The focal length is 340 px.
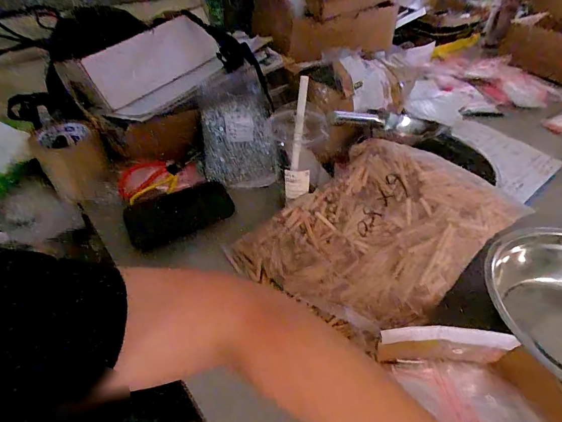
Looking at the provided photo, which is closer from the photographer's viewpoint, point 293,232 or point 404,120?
point 293,232

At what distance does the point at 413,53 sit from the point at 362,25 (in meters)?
0.339

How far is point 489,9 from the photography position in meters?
1.145

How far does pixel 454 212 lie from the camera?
43.5 cm

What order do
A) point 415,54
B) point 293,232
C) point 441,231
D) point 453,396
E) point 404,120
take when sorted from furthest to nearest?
1. point 415,54
2. point 404,120
3. point 293,232
4. point 441,231
5. point 453,396

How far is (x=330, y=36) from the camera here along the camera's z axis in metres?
0.773

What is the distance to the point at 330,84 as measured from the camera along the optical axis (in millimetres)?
599

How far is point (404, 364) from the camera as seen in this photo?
1.286 ft

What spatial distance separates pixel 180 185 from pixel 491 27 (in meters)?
1.214

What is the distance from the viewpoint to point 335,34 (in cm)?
77.7

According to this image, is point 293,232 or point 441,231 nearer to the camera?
point 441,231

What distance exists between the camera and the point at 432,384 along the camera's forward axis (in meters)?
0.366

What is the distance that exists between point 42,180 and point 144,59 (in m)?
0.261

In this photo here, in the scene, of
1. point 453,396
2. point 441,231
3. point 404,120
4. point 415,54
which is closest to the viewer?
point 453,396

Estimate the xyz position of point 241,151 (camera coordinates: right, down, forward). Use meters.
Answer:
(-0.069, -0.103, 0.581)

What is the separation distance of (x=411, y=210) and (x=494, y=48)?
109.3 centimetres

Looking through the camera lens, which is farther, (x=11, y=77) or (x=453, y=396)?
(x=11, y=77)

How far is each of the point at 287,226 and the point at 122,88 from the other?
373 millimetres

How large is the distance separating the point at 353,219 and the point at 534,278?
0.870 feet

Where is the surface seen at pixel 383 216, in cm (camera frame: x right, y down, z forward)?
(14.3, 0.8, 47.1)

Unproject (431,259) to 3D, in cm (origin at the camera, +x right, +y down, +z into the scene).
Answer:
(18.7, 6.1, 42.0)

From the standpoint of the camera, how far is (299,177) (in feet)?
1.694

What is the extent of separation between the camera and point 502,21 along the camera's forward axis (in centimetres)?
114.7
